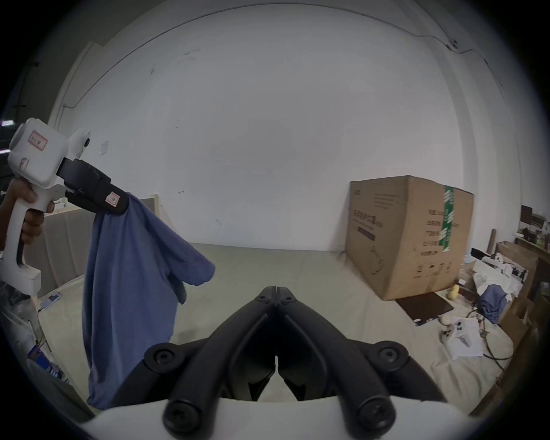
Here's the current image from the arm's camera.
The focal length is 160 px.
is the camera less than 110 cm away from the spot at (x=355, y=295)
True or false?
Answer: True
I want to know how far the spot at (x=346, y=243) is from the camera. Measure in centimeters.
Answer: 108.4 cm
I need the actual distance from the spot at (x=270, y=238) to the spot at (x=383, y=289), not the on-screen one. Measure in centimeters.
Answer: 78.9 cm
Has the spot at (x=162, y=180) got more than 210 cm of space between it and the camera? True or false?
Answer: False
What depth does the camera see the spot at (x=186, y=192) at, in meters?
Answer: 1.133 m
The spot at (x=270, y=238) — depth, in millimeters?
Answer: 1144 mm
